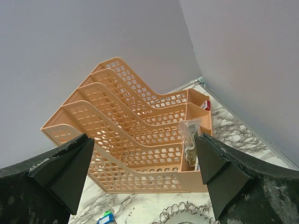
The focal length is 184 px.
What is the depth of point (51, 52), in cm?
66.2
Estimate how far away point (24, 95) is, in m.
0.722
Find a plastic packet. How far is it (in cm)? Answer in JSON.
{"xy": [189, 140], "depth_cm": 43.0}
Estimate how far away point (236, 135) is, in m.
0.516
